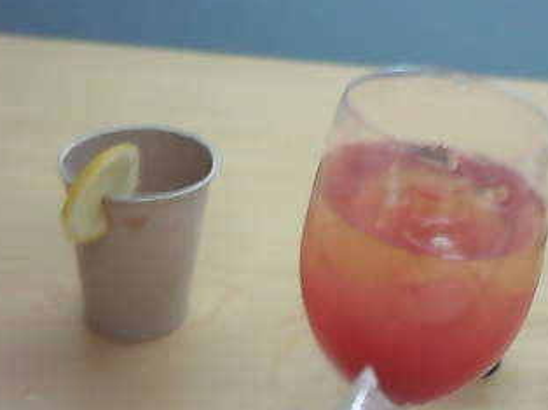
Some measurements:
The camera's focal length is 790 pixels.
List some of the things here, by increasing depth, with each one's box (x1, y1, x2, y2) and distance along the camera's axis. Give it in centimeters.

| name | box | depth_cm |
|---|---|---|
| lemon slice | [61, 143, 140, 244] | 35.7 |
| beige cup | [59, 126, 216, 342] | 39.1 |

